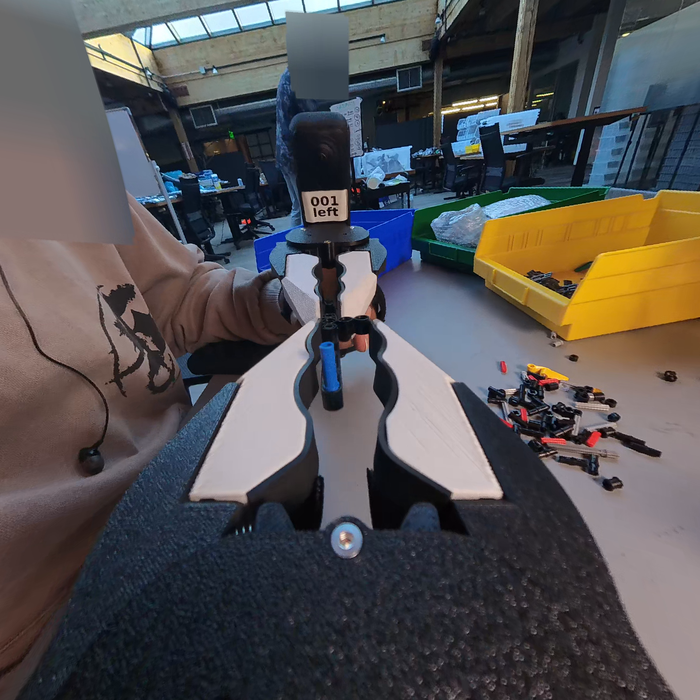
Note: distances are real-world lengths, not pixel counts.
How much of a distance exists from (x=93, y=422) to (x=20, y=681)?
0.452 ft

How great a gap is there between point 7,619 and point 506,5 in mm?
8150

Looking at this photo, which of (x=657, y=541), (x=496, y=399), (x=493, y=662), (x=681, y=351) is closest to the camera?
(x=493, y=662)

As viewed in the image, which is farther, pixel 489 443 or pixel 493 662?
pixel 489 443

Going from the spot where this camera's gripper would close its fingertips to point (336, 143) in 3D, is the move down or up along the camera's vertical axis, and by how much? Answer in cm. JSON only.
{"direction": "up", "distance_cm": 14.0}

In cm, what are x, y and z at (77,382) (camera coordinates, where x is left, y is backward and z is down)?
(20.0, -21.5, 2.4)

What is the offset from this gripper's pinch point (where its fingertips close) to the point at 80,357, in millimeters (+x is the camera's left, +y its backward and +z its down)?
(203, -68, 20)

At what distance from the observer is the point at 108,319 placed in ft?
0.835

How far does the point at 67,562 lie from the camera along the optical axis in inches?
7.48

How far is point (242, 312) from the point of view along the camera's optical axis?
356mm

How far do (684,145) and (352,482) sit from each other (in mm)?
5978

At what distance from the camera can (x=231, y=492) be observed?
6.3cm

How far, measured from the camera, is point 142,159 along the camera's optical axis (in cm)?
249.9

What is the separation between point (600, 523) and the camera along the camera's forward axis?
0.177 metres

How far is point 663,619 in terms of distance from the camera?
5.50 inches

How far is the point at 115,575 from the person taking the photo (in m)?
0.050

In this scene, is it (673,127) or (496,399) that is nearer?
(496,399)

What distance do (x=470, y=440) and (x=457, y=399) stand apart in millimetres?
15

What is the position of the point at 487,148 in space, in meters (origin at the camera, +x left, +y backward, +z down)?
(-1.434, -3.059, -2.098)

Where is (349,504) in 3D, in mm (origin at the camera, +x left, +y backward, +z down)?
(0, -209, 110)

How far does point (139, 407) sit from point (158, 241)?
19.3 cm

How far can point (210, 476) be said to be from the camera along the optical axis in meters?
0.066

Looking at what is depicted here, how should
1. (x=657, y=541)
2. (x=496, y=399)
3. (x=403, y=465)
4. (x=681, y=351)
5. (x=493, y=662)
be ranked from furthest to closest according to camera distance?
(x=681, y=351) → (x=496, y=399) → (x=657, y=541) → (x=403, y=465) → (x=493, y=662)

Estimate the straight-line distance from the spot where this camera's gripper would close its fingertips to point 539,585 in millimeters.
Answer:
122

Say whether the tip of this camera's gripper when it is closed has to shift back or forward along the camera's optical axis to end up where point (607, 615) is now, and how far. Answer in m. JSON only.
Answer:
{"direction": "back", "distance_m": 0.106}

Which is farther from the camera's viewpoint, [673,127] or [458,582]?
[673,127]

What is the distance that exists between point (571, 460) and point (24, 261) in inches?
16.04
